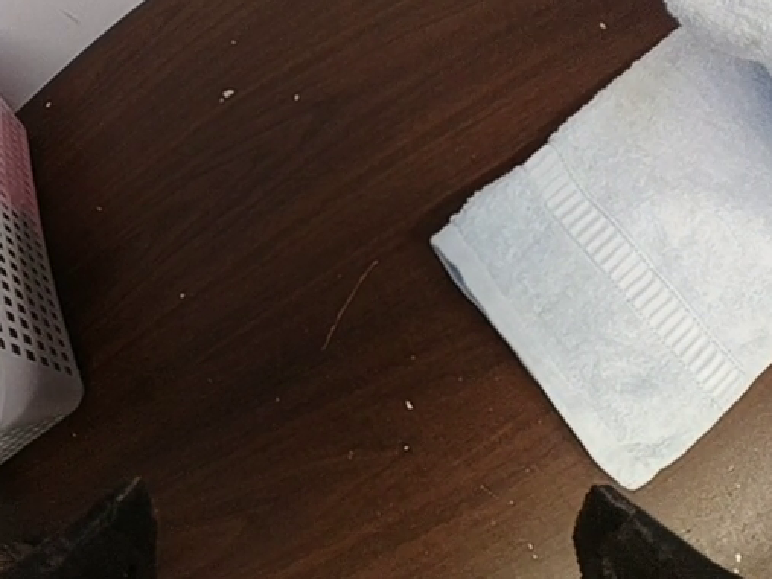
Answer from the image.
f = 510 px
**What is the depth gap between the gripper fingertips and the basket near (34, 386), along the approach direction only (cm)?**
12.6 centimeters or so.

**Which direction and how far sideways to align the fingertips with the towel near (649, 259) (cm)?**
Estimate: 13.9 centimeters to the right.

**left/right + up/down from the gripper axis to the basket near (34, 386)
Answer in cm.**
Go 18.6 centimeters to the left and 8.0 centimeters down.

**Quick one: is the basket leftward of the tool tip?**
Yes.

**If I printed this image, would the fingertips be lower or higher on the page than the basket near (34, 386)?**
The fingertips are lower in the image.

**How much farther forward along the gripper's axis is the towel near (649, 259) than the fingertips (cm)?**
It's 14.2 centimeters.

